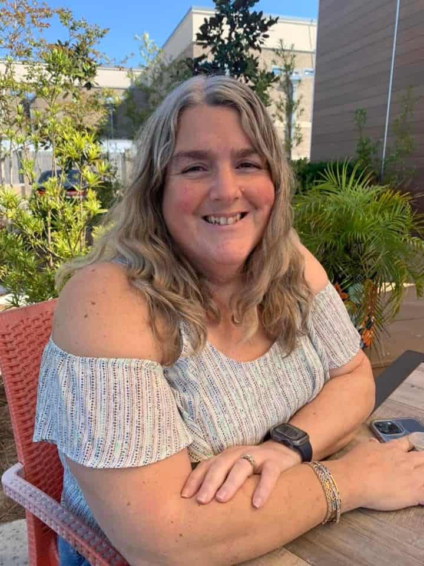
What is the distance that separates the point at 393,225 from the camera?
2879 millimetres

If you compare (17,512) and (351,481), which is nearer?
(351,481)

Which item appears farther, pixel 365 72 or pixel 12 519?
pixel 365 72

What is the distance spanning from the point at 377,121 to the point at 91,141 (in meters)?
7.36

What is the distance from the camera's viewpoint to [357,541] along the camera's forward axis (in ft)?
2.99

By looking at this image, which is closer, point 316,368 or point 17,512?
point 316,368

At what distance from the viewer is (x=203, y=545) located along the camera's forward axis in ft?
2.78

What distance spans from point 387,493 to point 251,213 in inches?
30.2

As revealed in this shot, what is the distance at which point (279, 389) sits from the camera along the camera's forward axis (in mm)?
1207

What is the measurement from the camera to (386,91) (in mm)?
8453

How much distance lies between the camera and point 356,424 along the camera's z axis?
4.12 ft

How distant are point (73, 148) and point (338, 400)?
2.28m

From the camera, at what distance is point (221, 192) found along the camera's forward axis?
1151 millimetres

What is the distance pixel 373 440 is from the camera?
1.22m

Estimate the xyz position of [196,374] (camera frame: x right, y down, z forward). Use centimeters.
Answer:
(-4, 22, 109)

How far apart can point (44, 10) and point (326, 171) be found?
9.26 feet

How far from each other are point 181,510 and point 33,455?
0.59 metres

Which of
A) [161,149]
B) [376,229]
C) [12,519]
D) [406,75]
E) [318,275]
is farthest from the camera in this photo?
[406,75]

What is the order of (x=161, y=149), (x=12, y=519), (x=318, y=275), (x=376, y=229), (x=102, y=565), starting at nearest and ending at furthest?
(x=102, y=565), (x=161, y=149), (x=318, y=275), (x=12, y=519), (x=376, y=229)

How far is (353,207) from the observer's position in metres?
2.87

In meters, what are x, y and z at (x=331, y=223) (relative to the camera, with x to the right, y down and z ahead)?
(0.77, -0.38, 2.86)

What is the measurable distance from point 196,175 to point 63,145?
2072 millimetres

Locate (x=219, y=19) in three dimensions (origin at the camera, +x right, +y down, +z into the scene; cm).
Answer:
(7, -231, 393)
